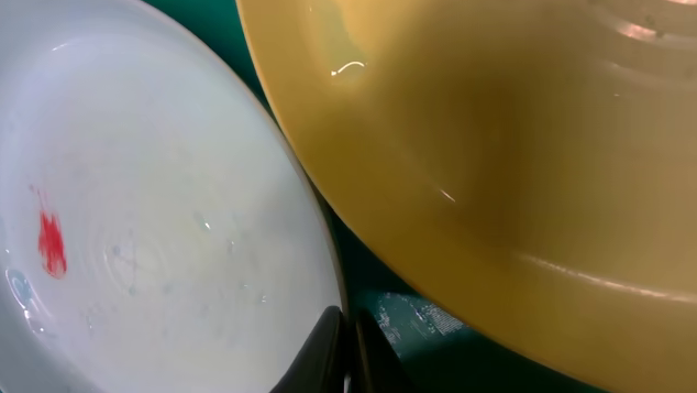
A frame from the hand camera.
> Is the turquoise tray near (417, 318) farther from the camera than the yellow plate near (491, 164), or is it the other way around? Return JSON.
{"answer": "turquoise tray"}
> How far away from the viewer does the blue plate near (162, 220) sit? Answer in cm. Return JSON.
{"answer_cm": 12.8}
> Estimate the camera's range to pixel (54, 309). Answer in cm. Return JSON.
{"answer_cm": 16.2}
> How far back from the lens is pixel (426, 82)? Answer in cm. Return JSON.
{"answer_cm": 8.8}
